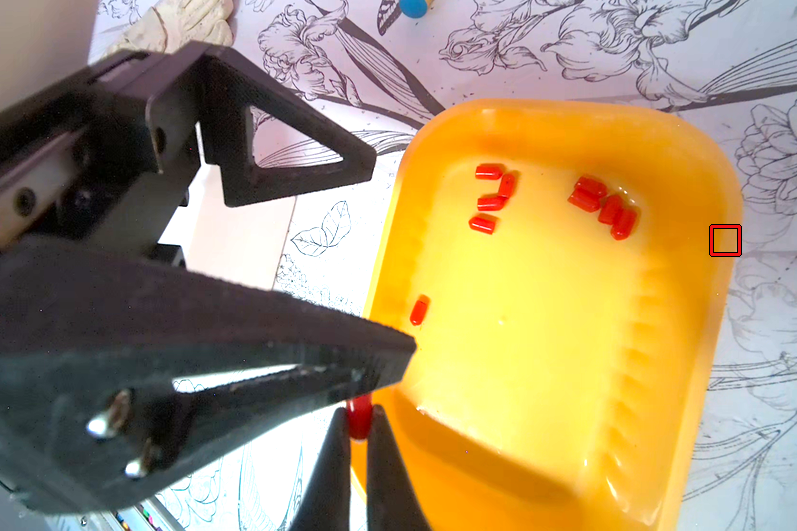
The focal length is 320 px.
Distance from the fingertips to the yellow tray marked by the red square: 0.182 m.
